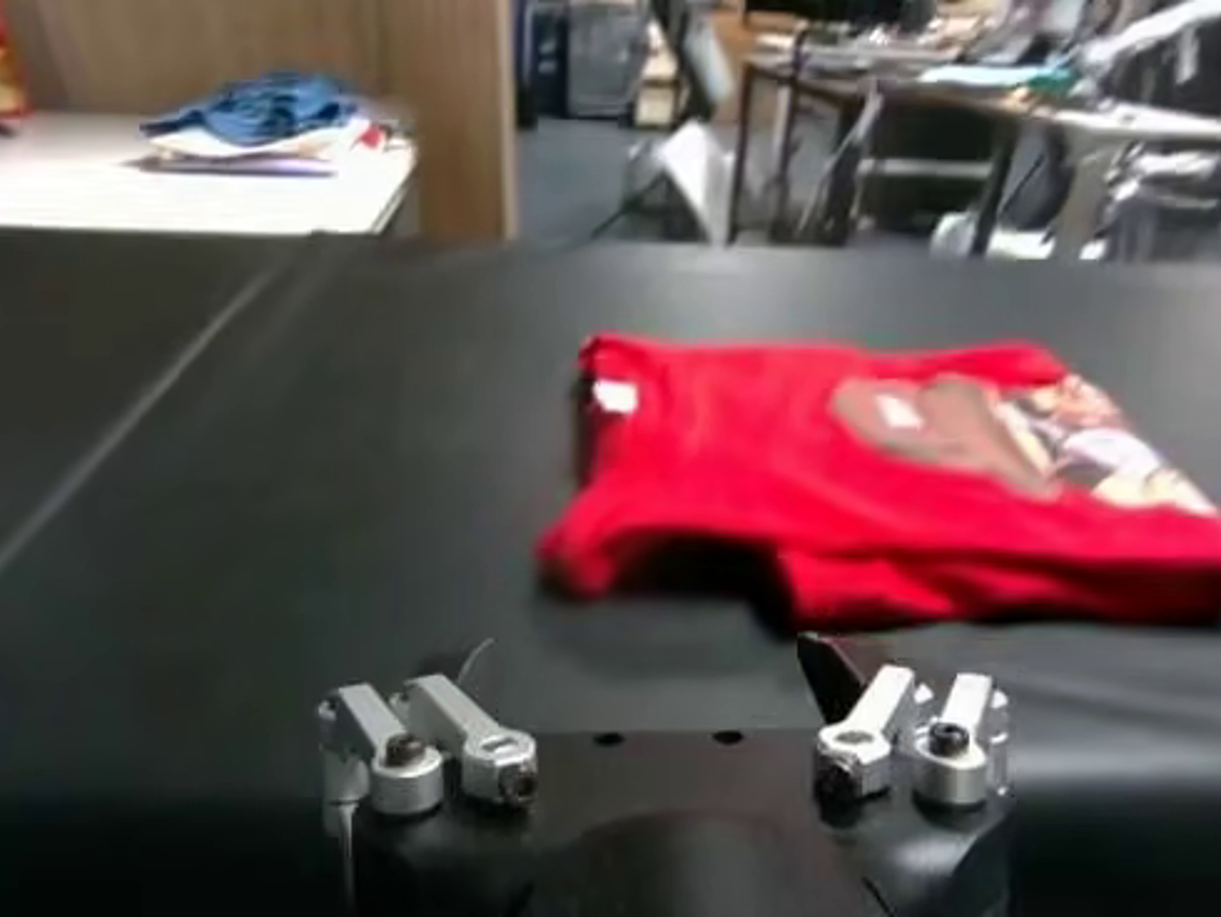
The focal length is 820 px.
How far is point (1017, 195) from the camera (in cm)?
298.5
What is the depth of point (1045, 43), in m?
2.636
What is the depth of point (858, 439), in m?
0.381
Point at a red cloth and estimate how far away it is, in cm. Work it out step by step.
Location: (943, 482)
Opposite edges: (593, 479), (1198, 491)
Apparent size = sqrt((1198 - 593)^2 + (491 - 479)^2) = 605 px
Real size ≈ 26.3 cm
Distance = focal length * real size / apparent size = 820 * 26.3 / 605 = 35.6 cm
